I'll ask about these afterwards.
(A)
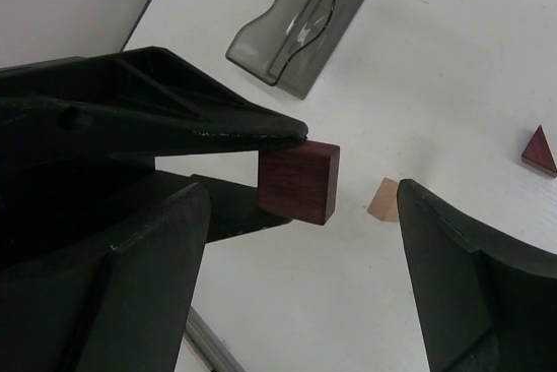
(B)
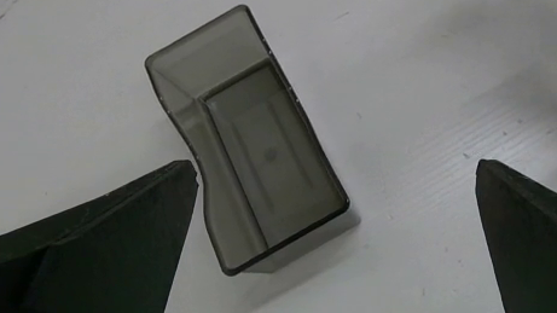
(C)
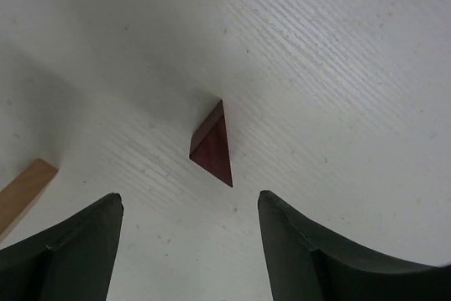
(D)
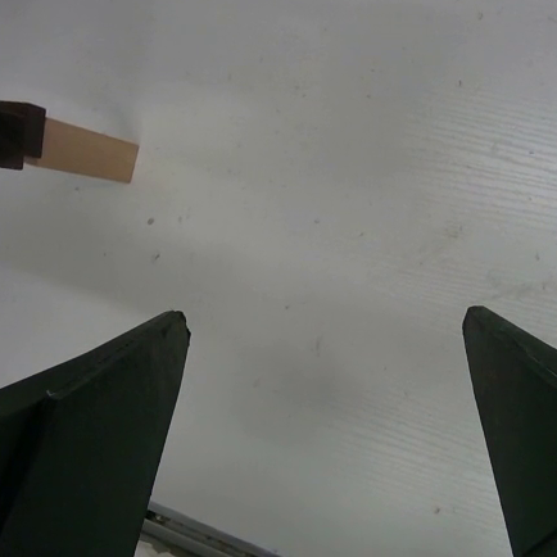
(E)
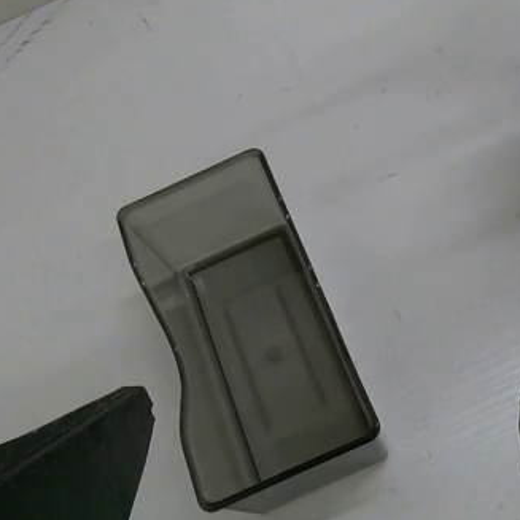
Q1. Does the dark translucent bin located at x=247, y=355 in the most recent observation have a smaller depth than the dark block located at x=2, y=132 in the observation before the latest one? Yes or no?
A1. No.

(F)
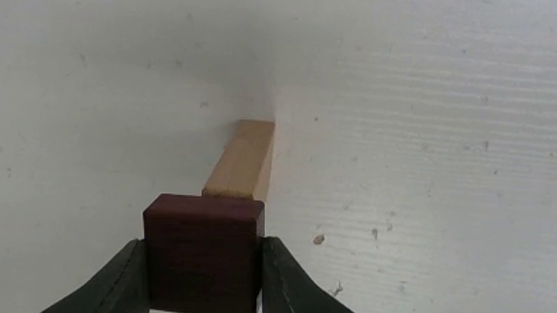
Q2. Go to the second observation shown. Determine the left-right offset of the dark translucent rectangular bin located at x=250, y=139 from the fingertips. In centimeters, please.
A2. 6.8 centimeters left.

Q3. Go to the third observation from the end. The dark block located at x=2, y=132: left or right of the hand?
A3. Left.

